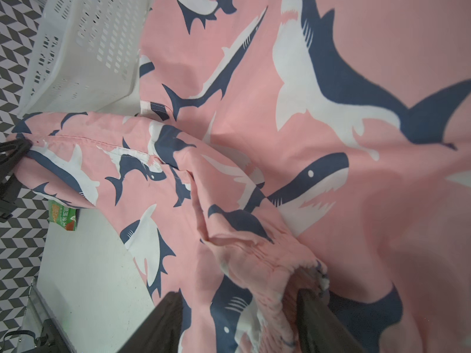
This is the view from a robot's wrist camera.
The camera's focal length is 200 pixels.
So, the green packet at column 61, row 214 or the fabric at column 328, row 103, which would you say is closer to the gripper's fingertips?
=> the fabric
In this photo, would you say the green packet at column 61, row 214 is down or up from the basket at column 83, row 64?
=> down
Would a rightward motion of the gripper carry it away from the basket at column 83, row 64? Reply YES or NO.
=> YES
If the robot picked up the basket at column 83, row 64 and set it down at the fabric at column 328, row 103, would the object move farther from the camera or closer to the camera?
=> closer
